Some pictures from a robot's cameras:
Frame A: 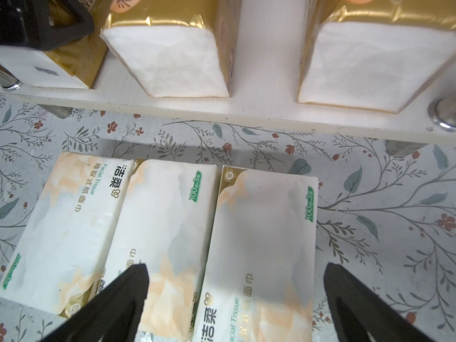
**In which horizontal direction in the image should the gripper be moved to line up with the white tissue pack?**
left

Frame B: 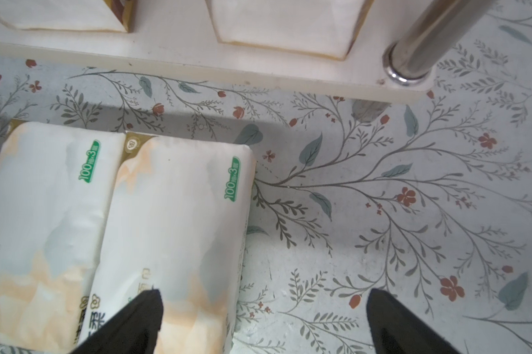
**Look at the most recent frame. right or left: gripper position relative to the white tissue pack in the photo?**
right

